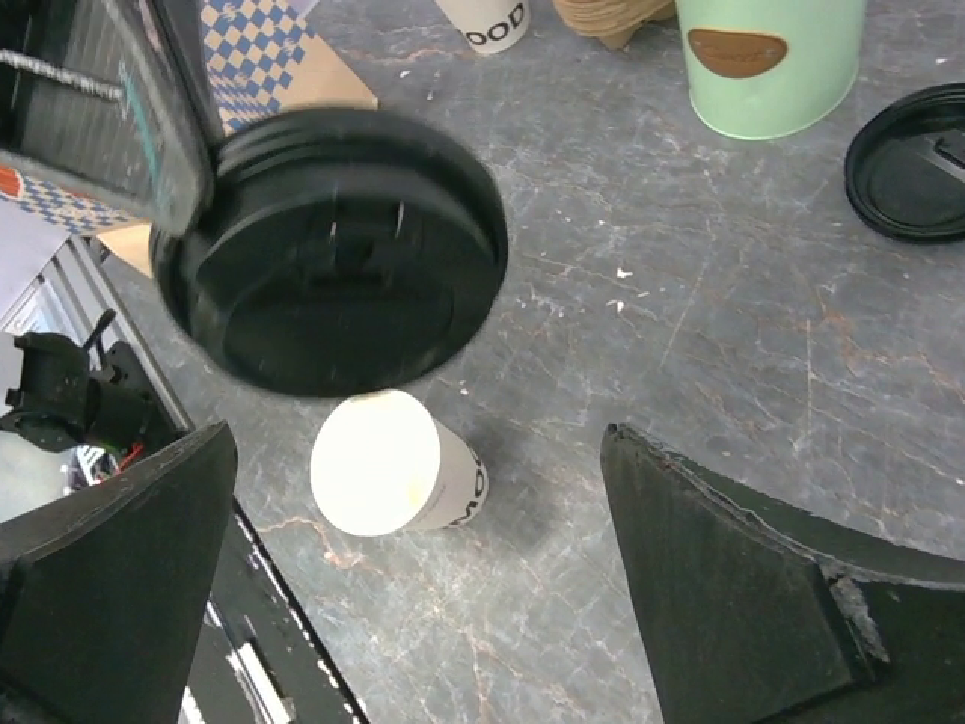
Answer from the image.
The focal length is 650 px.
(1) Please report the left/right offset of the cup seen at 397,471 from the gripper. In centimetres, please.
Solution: left: 1.4cm
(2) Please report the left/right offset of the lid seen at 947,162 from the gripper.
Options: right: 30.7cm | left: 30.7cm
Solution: right: 30.7cm
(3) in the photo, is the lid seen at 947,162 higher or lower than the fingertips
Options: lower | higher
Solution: higher
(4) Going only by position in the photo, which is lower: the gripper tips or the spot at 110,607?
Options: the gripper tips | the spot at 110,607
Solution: the spot at 110,607
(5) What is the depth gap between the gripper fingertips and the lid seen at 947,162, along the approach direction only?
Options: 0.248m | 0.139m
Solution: 0.248m
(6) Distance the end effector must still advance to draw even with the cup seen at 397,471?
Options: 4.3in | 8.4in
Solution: 4.3in
